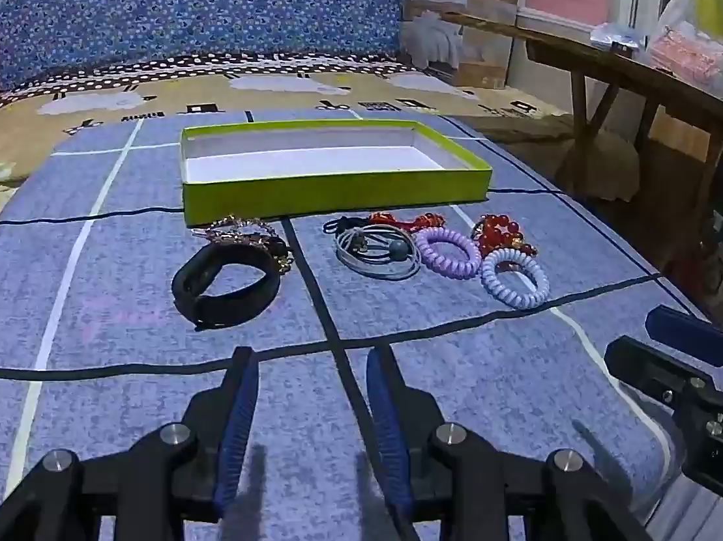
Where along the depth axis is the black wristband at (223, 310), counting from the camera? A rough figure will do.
8 in
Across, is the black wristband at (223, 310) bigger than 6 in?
No
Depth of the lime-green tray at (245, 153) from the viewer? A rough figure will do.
16 in
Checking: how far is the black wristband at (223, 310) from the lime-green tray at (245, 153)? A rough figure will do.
10 in
